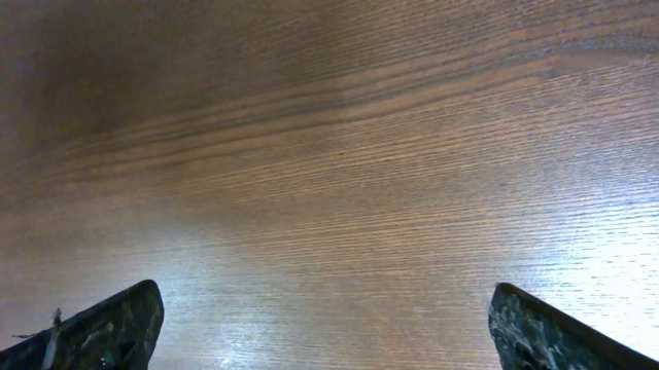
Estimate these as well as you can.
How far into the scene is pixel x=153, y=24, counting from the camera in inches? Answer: 9.4 inches or so.
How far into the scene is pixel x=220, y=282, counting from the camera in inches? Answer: 10.7 inches or so.
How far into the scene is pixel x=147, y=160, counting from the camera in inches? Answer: 10.5 inches or so.
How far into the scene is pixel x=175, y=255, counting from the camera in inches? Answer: 11.0 inches or so.
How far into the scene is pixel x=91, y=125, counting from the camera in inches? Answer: 10.9 inches or so.
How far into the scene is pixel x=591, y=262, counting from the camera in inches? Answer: 7.3 inches or so.
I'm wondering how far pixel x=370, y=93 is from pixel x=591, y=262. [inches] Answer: Estimated: 6.2 inches.
